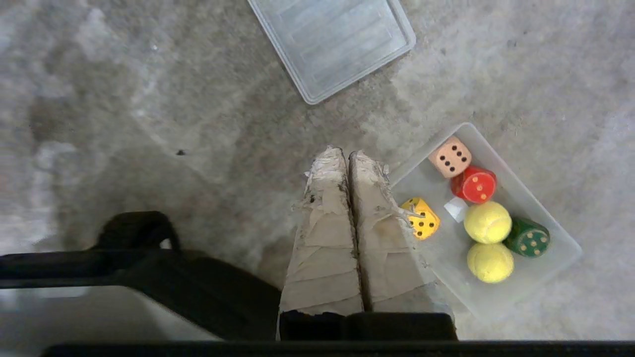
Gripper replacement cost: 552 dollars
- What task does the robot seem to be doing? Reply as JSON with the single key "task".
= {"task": "picking up or placing objects in a plastic container"}
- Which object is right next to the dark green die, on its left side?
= A yellow ball is right next to the dark green die.
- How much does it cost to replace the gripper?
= Replacing the gripper costs 552 dollars.
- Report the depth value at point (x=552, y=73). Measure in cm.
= 45.8
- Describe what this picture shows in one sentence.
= A gripper with taped fingers reaches over a concrete-like surface beside a clear plastic container of colorful dice and yellow balls, with another translucent plastic piece at the top.
